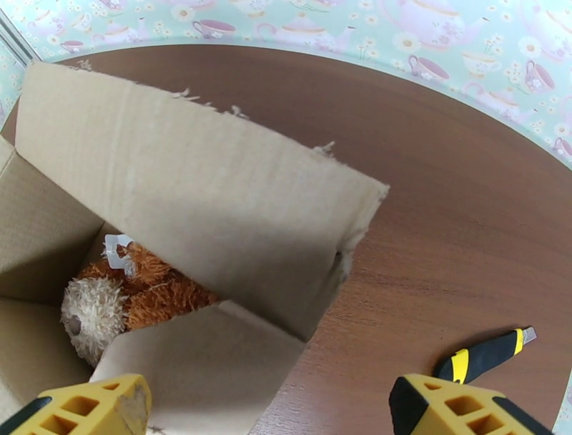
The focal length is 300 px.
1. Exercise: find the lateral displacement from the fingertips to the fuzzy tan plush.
left 12.2 cm
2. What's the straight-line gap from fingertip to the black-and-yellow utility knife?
26.1 cm
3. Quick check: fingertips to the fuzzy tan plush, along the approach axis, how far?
8.9 cm
